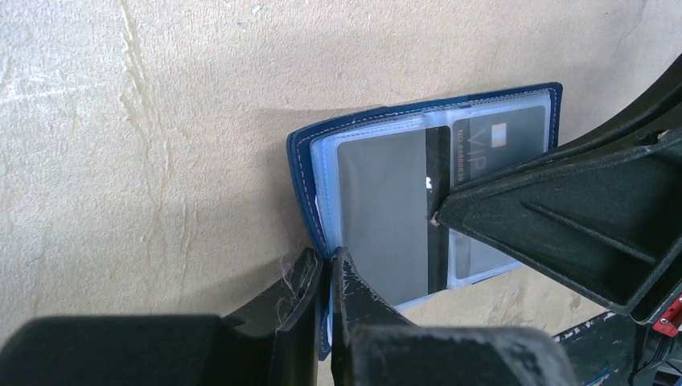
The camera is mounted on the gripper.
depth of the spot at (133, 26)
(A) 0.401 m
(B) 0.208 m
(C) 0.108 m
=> C
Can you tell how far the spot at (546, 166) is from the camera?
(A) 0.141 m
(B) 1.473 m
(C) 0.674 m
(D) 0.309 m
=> A
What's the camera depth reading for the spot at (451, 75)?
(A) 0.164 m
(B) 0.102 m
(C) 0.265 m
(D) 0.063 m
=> A
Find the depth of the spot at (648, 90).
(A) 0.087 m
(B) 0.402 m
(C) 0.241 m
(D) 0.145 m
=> D
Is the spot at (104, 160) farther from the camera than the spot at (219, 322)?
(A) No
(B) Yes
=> B
